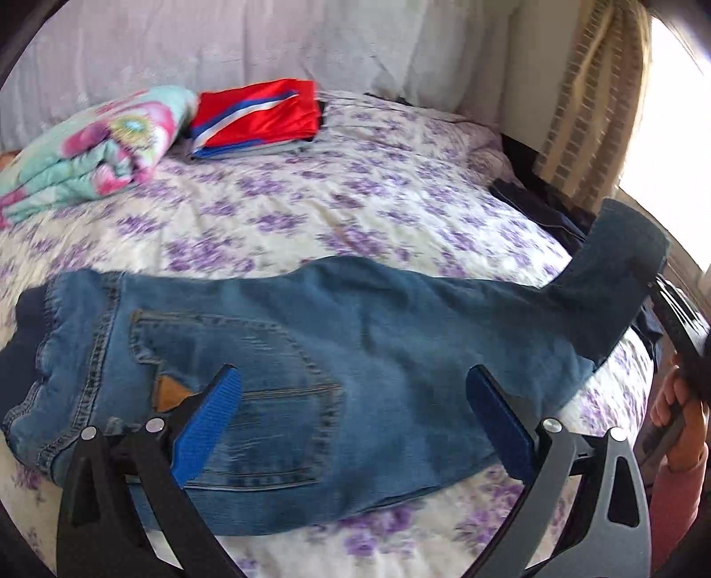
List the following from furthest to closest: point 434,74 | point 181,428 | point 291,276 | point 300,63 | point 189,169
point 434,74
point 300,63
point 189,169
point 291,276
point 181,428

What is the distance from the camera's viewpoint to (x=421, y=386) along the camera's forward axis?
0.548ft

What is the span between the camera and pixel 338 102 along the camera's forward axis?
0.597 meters

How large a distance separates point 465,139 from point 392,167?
38.3 cm

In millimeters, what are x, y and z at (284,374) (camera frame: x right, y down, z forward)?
(-40, 47, 151)

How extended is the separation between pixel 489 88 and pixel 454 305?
1025mm

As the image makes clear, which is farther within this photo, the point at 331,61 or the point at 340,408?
the point at 331,61

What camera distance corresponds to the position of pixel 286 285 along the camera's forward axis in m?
0.186

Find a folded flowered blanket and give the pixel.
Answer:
(84,150)

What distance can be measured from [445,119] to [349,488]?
3.133 ft

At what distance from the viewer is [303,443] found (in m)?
0.124

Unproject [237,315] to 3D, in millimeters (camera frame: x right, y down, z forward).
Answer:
(-73, 14, 162)

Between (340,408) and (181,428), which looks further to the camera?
(340,408)

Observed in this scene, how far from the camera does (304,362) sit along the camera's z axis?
0.160 meters

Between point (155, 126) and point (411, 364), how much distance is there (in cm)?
47.8

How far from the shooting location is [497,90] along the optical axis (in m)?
0.734

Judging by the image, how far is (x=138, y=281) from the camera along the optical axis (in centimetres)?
13.9

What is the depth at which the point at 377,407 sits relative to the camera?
149 mm
